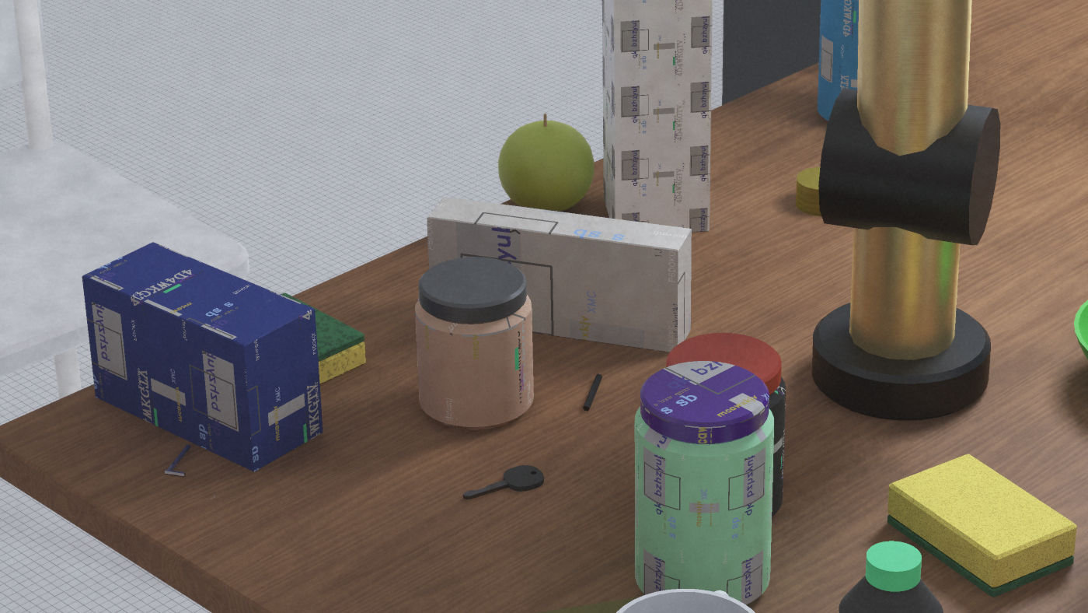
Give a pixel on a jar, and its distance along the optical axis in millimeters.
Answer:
(474, 343), 1786 millimeters

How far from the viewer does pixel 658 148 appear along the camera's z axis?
2.042m

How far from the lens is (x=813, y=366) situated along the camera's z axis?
186.6 centimetres

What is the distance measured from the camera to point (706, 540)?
5.230ft

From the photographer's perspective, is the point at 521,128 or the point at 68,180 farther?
the point at 68,180

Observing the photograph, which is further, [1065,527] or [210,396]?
[210,396]

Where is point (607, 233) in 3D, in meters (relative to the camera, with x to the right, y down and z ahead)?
(0.045, -0.051, 1.896)

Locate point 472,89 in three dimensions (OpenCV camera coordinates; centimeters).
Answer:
(-11.7, -35.4, 439.2)

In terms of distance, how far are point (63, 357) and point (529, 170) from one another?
1.313 meters

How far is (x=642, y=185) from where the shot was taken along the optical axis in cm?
205.5

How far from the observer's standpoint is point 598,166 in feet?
7.180

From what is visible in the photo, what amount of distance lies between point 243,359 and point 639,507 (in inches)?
11.59

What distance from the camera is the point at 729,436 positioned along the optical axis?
156.7 centimetres

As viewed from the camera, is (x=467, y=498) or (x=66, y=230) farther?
(x=66, y=230)

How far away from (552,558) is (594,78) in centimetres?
278.9

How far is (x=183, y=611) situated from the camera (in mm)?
3095

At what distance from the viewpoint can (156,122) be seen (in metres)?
4.298

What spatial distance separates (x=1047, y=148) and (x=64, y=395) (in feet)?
4.852
